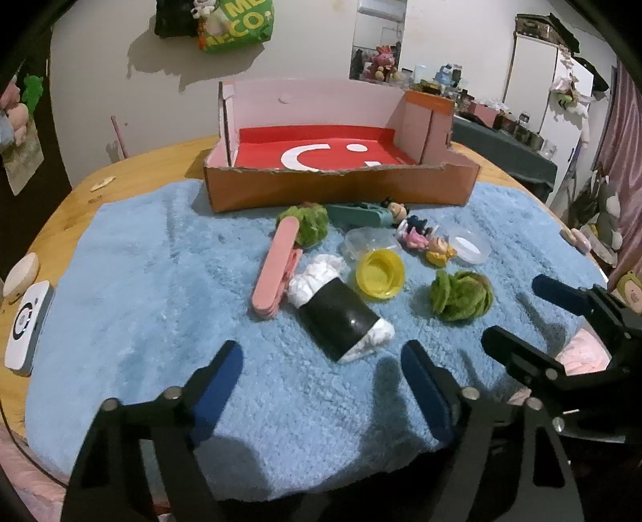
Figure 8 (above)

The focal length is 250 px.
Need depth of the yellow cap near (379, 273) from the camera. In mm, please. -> 151 mm
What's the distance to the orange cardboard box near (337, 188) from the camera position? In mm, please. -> 198 mm
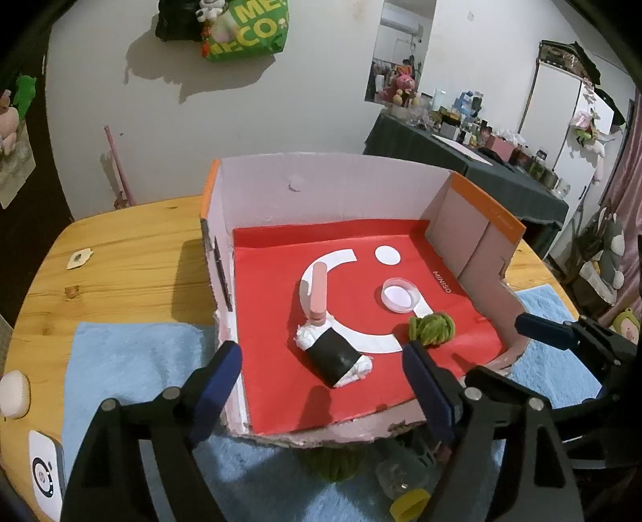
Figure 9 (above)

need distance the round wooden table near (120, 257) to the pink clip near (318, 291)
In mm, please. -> 273 mm
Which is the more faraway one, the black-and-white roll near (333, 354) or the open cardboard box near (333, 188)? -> the open cardboard box
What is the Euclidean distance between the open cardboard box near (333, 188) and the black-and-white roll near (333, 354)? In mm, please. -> 173 mm
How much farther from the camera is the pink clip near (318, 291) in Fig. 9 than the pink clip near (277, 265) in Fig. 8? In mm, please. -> 59 mm
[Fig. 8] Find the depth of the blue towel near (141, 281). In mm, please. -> 144 mm
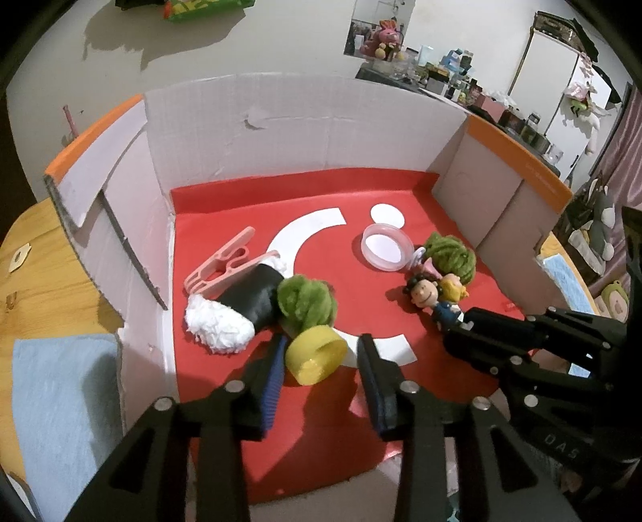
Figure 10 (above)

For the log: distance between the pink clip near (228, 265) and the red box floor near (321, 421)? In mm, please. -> 103 mm
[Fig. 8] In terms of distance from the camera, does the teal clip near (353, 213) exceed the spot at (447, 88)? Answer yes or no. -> no
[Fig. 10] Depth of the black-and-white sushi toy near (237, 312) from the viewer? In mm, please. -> 118 mm
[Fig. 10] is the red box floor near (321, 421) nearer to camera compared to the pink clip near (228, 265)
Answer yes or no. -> yes
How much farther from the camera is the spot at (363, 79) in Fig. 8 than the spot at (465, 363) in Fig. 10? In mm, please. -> 883 mm
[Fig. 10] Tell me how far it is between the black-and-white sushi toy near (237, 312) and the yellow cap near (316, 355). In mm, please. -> 45 mm
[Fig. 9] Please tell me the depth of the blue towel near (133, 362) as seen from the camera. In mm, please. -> 162 mm
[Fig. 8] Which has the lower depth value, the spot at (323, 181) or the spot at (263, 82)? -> the spot at (323, 181)
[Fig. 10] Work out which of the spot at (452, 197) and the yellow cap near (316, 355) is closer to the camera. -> the yellow cap near (316, 355)
